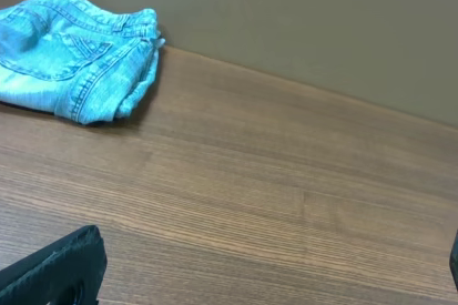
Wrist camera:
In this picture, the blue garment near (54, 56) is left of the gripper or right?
Left
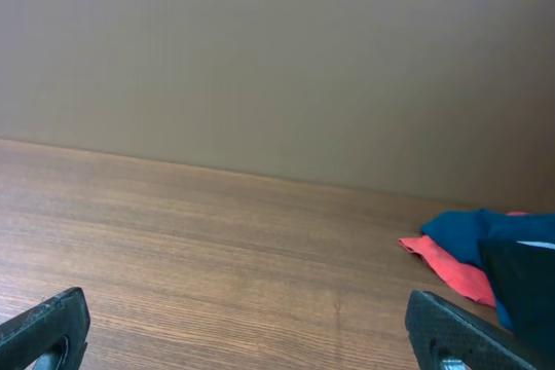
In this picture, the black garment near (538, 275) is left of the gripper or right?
Right
